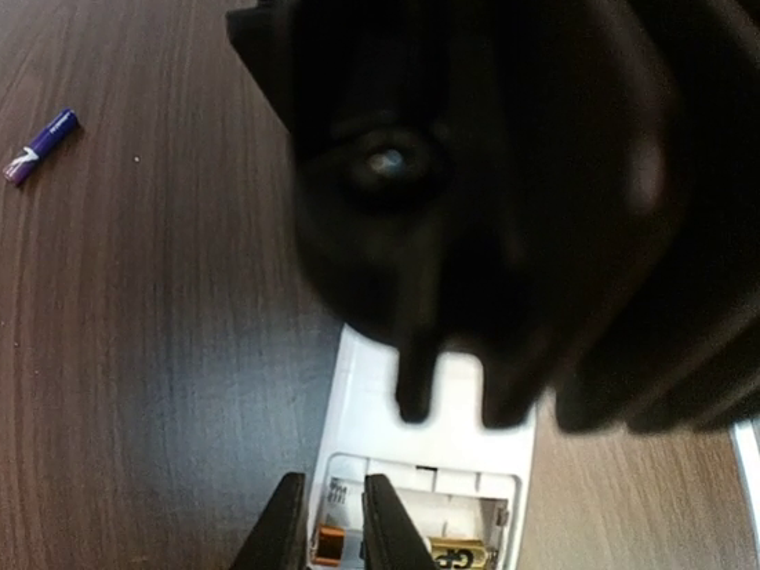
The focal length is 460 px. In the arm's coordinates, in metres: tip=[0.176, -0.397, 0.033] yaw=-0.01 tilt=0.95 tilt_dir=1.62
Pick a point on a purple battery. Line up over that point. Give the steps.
Purple battery: at (65, 122)
Going straight down, the gripper lands at: (339, 493)
Offset right in the image ≈ -0.125 m
Offset up in the image ≈ 0.143 m
Image right, in the arm's axes = (cos(yaw), sin(yaw)) = (cos(-0.01), sin(-0.01)) = (1.000, -0.010)
Image up, in the arm's axes = (-sin(yaw), cos(yaw)) = (0.010, 1.000)
Move = offset right × image right + offset up × image up = -0.125 × (1.000, -0.010) + 0.143 × (0.010, 1.000) = (-0.124, 0.144) m
Goal = tip + move = (0.176, -0.397) + (-0.124, 0.144) = (0.052, -0.253) m
Length of the move = √((-0.124)² + 0.144²) = 0.190 m
Lined up to begin with (within 0.02 m)? 0.190 ≥ 0.02, so no
